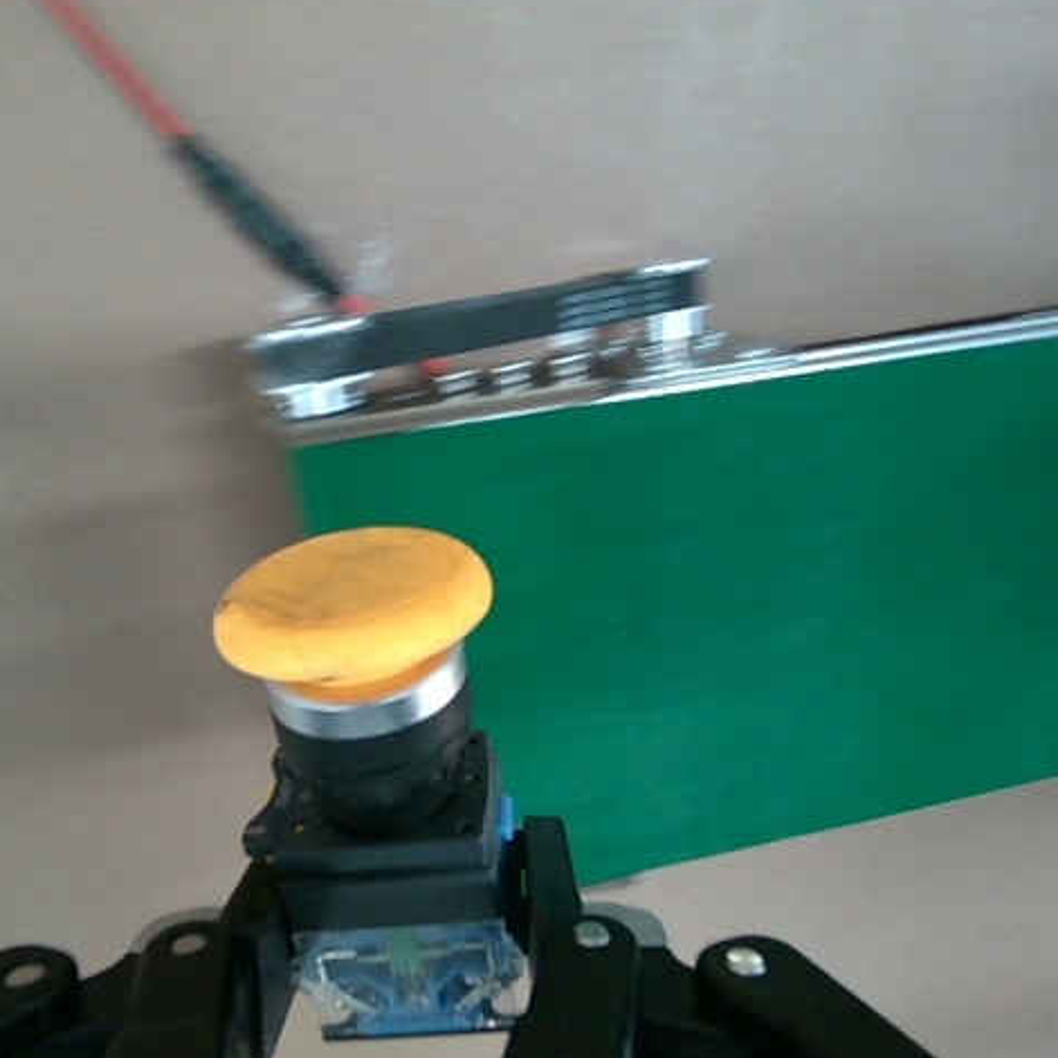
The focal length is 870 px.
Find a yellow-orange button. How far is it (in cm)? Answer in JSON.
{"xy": [338, 612], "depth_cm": 11.4}
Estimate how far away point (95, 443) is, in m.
0.262
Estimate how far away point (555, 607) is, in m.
0.232
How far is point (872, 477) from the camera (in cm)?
23.4
